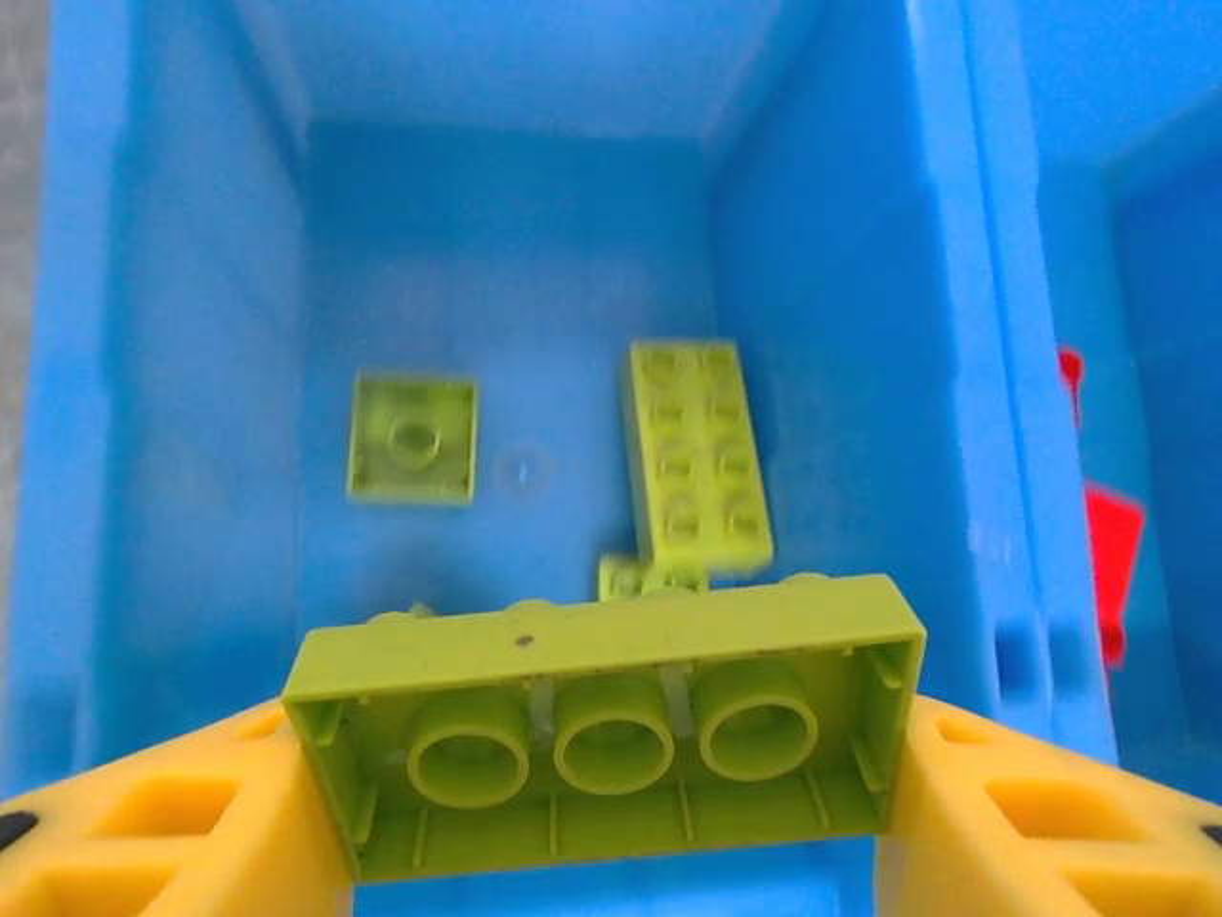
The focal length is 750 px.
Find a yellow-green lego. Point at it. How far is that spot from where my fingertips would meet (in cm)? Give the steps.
Where the fingertips would meet: pixel (611, 738), depth: about 9.4 cm
Yellow-green lego: pixel (537, 734), depth: about 8.2 cm
Ahead = object depth - fingertip depth = 8.2 - 9.4 = -1.2 cm
Right of the fingertips: about -0.8 cm
Down from the fingertips: about -0.5 cm
Straight-line distance = sqrt(ahead^2 + right^2 + down^2) = sqrt((-1.2)^2 + (-0.8)^2 + (-0.5)^2) = 1.5 cm
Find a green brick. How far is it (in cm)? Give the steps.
Location: (413, 421)
Opposite edges: (410, 500), (414, 376)
Span in the image = sqrt((414 - 410)^2 + (500 - 376)^2) = 124 px
Real span: about 3.2 cm
Depth = focal length * real span / span in the image = 750 * 3.2 / 124 = 19.4 cm
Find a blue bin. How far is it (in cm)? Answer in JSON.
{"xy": [302, 195], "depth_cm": 21.9}
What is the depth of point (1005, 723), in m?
0.118
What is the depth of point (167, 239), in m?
0.123
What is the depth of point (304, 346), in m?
0.215
